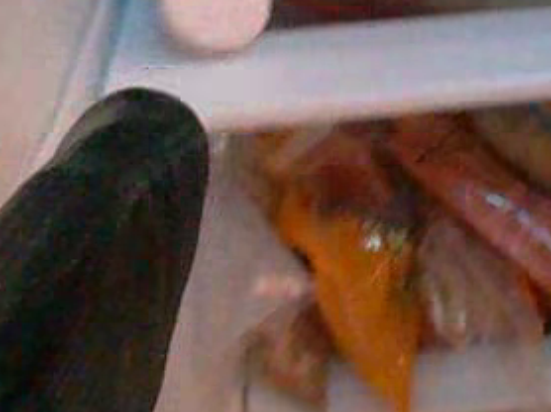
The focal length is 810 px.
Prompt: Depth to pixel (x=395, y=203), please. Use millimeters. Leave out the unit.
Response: 382

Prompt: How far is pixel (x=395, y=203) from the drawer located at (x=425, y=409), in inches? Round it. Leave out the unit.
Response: 4

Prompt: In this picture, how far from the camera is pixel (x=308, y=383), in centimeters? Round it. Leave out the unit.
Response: 40

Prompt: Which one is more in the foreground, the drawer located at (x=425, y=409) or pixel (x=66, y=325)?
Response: pixel (x=66, y=325)

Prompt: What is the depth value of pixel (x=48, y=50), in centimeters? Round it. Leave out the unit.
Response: 21

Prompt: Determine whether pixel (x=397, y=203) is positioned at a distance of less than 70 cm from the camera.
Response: yes

